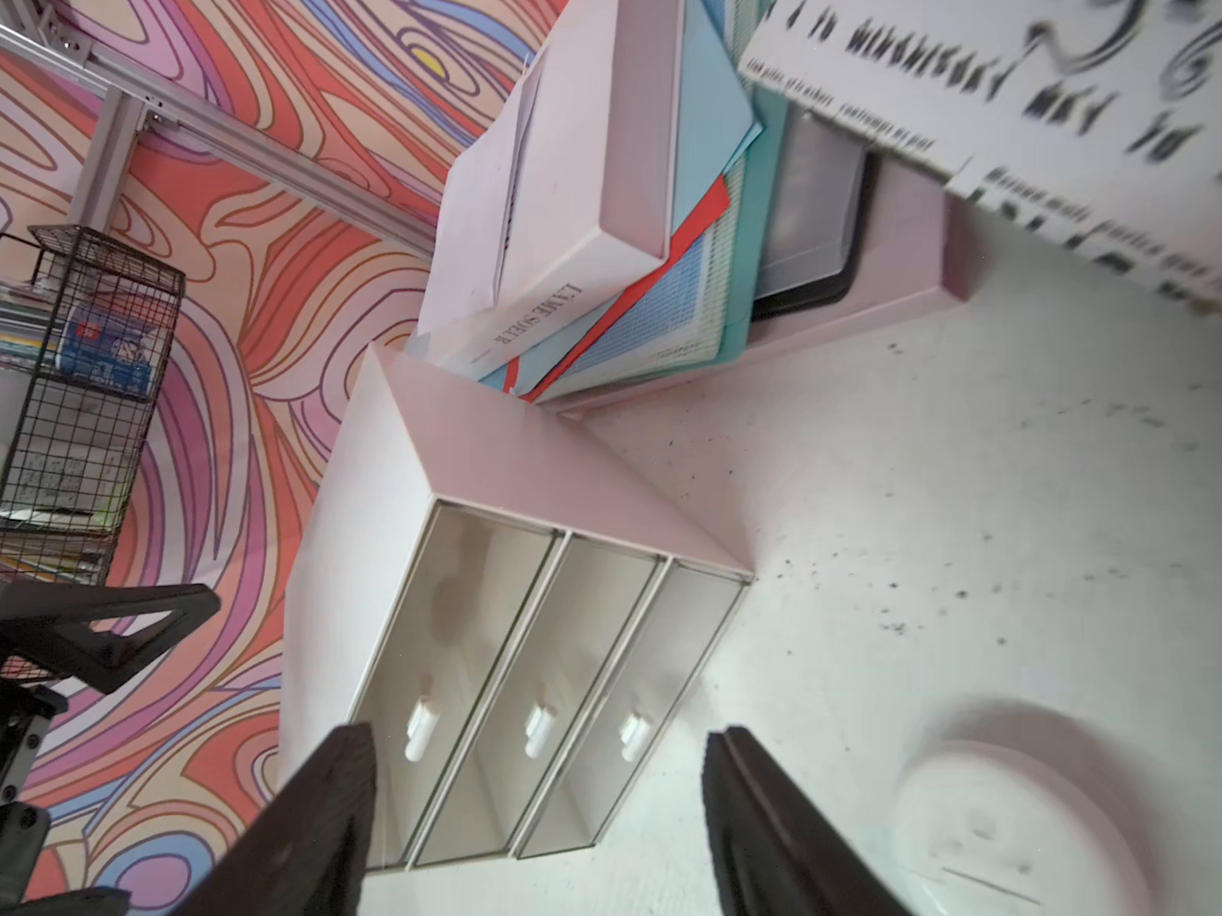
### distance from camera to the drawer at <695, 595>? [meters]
0.210 m.

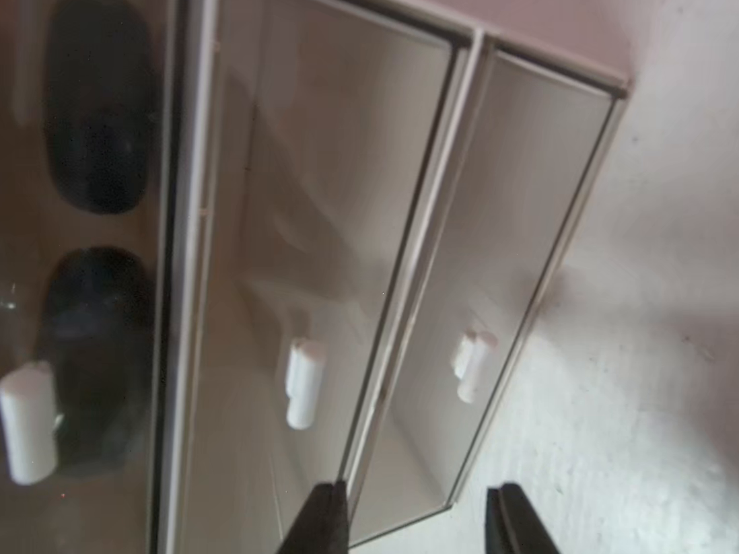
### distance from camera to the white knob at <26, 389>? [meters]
0.076 m.

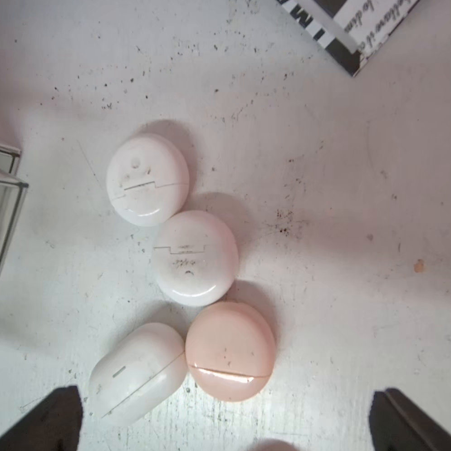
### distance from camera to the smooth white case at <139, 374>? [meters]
0.168 m.

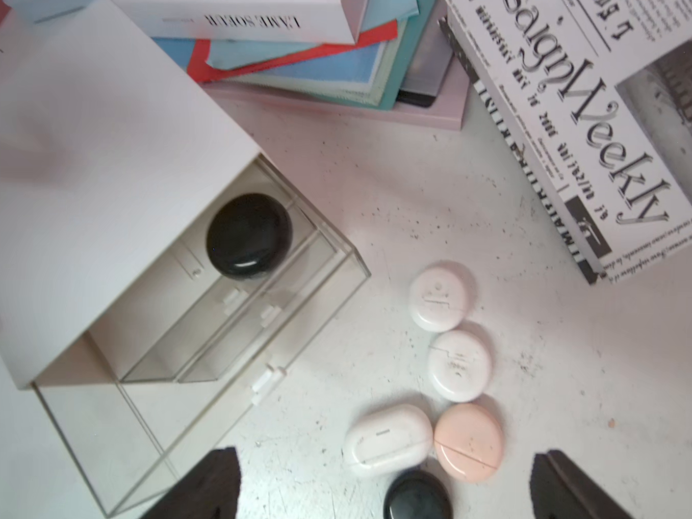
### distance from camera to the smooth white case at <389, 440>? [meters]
0.247 m.

